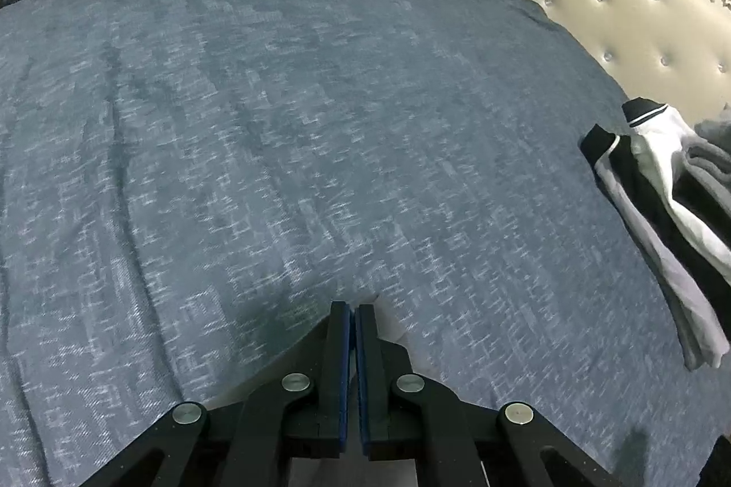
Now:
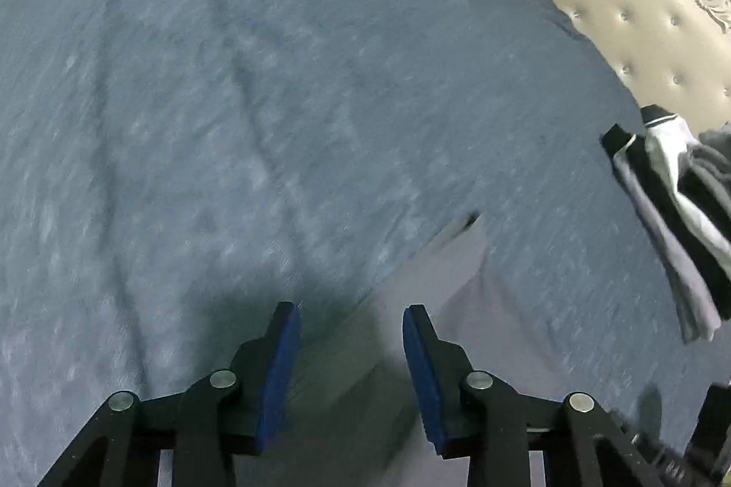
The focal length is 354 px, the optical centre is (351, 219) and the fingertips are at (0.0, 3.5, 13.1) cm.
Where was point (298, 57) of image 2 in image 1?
[188, 116]
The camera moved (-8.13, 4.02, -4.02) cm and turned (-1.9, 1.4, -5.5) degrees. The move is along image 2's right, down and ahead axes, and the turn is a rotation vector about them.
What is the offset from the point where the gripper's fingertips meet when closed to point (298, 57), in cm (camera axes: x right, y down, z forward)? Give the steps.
Same point in image 1: (188, 116)
Lens distortion: too large to triangulate
Depth ≈ 28.3 cm
Right of the camera ≈ -4.7 cm
Down from the camera ≈ -14.2 cm
From the fingertips = (right, down, depth) − fingertips = (-4.7, -14.2, 28.3) − (0.0, 3.5, 13.1) = (-4.7, -17.7, 15.2) cm
If I closed now, would that point be between the fingertips? no
